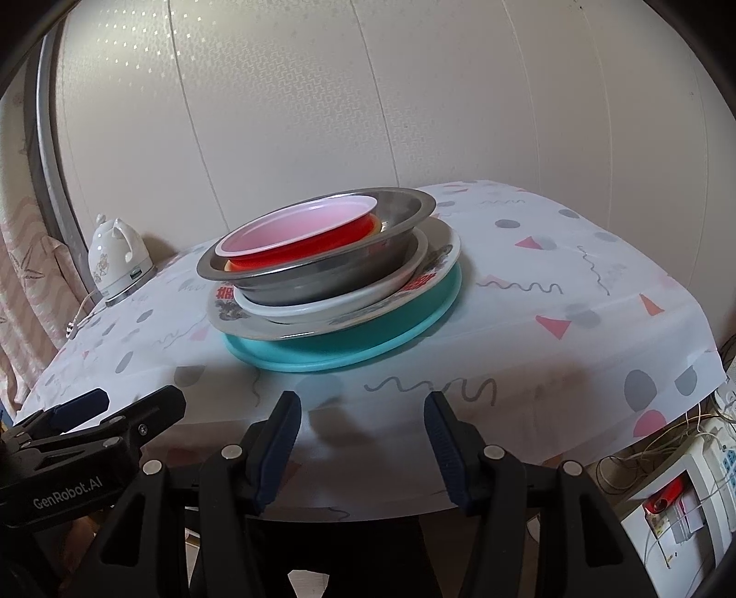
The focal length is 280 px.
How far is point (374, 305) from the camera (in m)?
0.151
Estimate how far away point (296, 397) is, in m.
0.109
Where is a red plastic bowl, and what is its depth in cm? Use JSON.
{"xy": [359, 229], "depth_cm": 15.2}
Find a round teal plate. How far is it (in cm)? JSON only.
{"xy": [359, 343], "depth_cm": 15.9}
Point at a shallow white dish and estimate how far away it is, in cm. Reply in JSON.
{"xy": [330, 308], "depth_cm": 14.7}
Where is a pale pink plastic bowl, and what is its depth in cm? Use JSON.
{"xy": [282, 227], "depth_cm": 21.2}
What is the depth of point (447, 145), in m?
0.476
